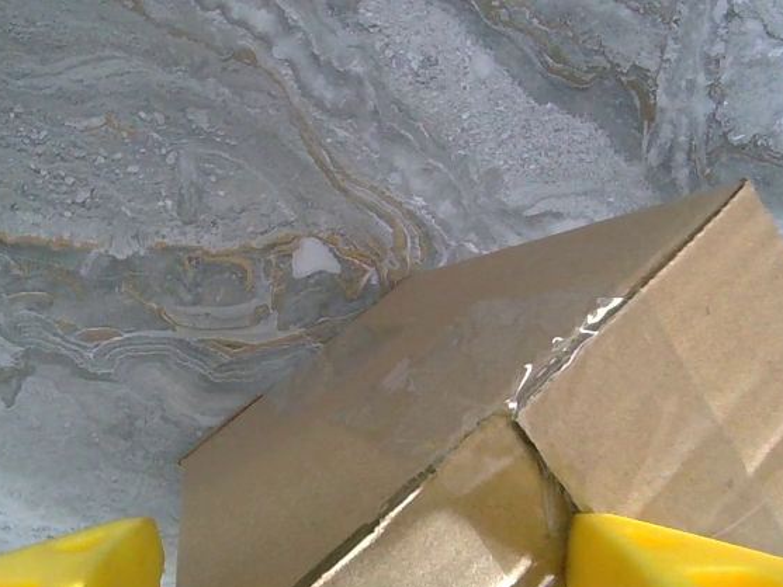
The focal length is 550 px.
Q1. Lining up with the box at (378, 511) — what's the left/right and up/down move for the gripper? Answer in mm. Use a full sentence.
A1. Aiming the tool tip at the box at (378, 511) without moving forward requires 3 mm right and 15 mm up.

Q2. what depth is the box at (378, 511) at
Answer in mm. Use a full sentence.
A2. Relative to the camera, the box at (378, 511) sits at a depth of 80 mm.

